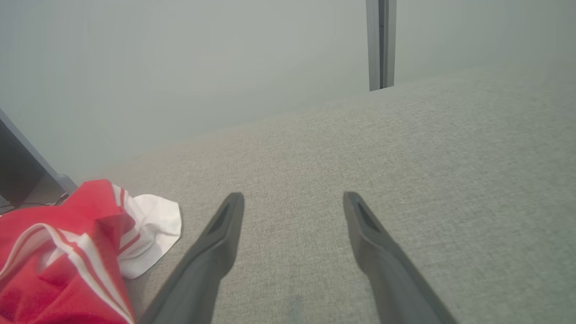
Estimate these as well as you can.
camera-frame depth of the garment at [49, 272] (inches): 5.8
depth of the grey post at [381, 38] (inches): 24.1
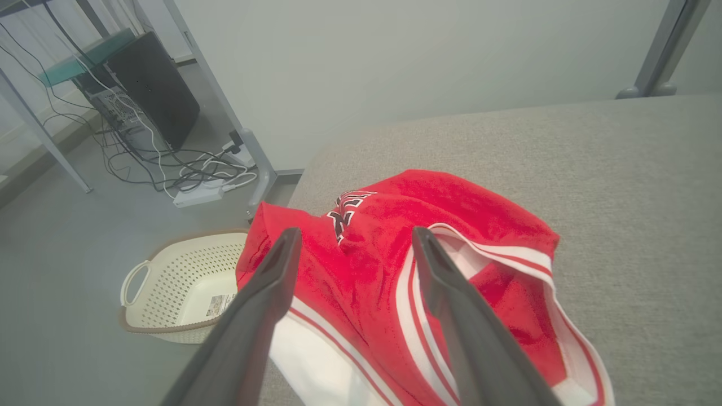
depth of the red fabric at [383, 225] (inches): 8.1
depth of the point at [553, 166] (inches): 10.7
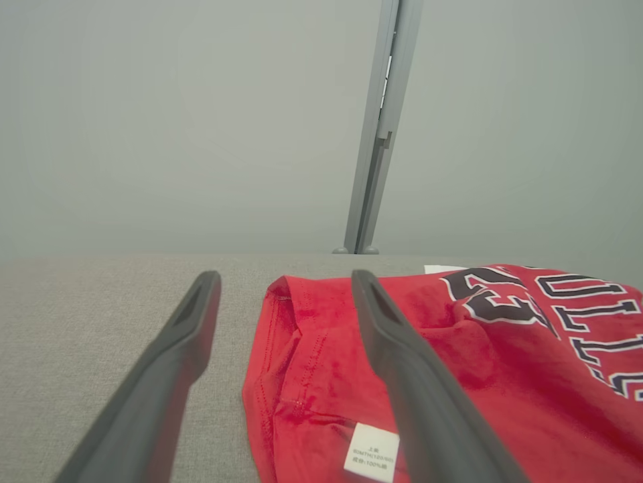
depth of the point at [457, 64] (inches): 25.3
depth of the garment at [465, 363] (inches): 9.1
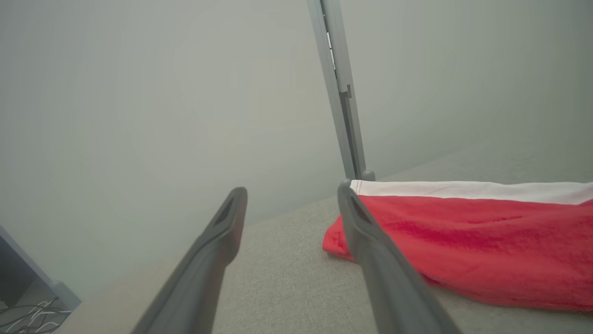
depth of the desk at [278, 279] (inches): 9.9
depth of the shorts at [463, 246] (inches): 7.7
